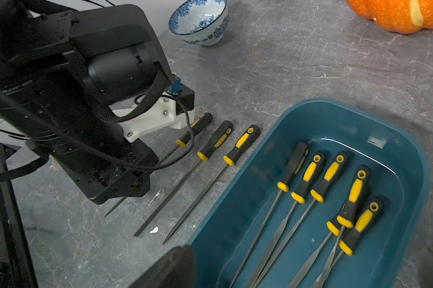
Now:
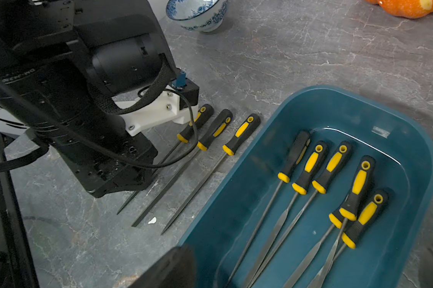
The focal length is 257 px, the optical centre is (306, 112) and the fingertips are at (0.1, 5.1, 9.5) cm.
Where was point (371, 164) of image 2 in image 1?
[367, 173]
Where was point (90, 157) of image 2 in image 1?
[90, 165]
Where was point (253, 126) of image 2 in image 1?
[253, 137]
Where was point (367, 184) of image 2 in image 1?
[363, 192]
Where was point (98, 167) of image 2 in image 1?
[99, 174]
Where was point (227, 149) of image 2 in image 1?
[228, 159]
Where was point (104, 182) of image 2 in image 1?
[105, 188]
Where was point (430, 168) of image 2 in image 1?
[422, 177]
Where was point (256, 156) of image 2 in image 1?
[256, 166]
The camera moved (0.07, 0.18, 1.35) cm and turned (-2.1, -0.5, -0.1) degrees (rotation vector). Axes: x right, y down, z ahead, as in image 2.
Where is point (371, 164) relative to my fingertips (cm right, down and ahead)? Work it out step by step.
Match in image 1: (367, 173)
Lens distortion: small
Corrected for the turn = (367, 173) rotated by (2.1, 0.5, 0.1) degrees = (369, 163)
Shift in x = 369 − 371 = -2 px, too small to triangulate
Depth ≈ 26.1 cm
Right of the camera ≈ 6.6 cm
Down from the camera ≈ 5.0 cm
Offset = (right, down, depth) − fingertips = (6.6, 5.0, 26.1) − (0.1, 5.1, 9.5) = (6.5, -0.1, 16.6) cm
Between the fingers? no
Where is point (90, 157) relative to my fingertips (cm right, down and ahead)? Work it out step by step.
Match in image 1: (90, 165)
Lens distortion: small
Corrected for the turn = (90, 165) rotated by (2.1, 0.5, 0.1) degrees = (95, 155)
Shift in x = 95 − 90 = 5 px, too small to triangulate
Depth ≈ 24.6 cm
Right of the camera ≈ -20.7 cm
Down from the camera ≈ 4.1 cm
Offset = (right, down, depth) − fingertips = (-20.7, 4.1, 24.6) − (0.1, 5.1, 9.5) = (-20.8, -1.0, 15.1) cm
Between the fingers? no
